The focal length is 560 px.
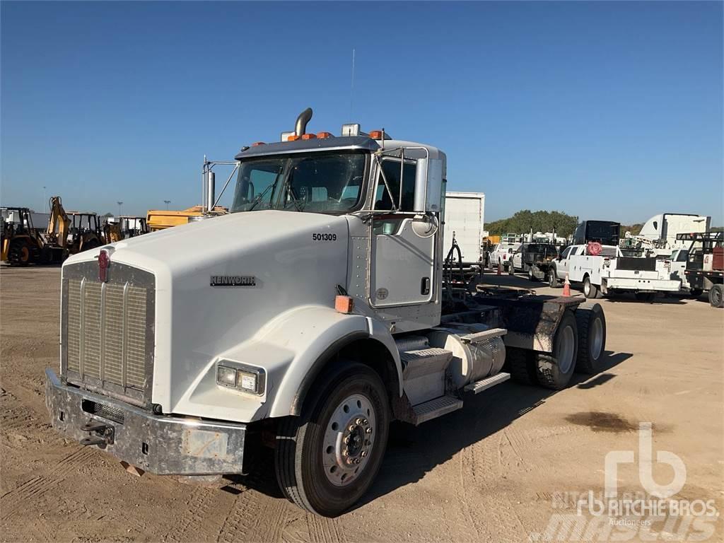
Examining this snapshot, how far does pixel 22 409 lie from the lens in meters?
6.02

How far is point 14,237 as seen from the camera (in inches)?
1059

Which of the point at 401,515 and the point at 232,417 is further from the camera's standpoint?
the point at 401,515

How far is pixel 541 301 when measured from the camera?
25.7 ft

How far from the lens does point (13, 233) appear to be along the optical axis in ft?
88.7

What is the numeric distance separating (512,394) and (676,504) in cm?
318

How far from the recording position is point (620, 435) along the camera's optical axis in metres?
5.98

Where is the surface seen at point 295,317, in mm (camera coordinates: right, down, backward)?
(-486, 340, -4082)

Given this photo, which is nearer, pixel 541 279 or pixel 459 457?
pixel 459 457

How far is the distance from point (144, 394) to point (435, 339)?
307 centimetres

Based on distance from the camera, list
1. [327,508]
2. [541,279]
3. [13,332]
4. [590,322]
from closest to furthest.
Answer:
[327,508]
[590,322]
[13,332]
[541,279]

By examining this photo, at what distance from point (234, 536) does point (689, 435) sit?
4906mm

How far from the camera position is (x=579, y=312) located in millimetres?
8680

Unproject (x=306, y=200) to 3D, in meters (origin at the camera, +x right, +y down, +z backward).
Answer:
(-0.50, -0.63, -4.96)

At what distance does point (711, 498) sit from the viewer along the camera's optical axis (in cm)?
449

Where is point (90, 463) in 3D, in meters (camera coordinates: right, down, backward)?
(-2.35, 1.66, -4.80)

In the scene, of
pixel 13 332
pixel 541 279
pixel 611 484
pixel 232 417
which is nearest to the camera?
pixel 232 417

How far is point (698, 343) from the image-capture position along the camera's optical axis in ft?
38.3

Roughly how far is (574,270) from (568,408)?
16583 mm

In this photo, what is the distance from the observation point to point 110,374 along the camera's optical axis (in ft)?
12.6

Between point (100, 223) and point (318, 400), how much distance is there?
32402mm

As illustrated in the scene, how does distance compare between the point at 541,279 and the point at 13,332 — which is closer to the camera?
the point at 13,332

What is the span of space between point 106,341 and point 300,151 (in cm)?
234
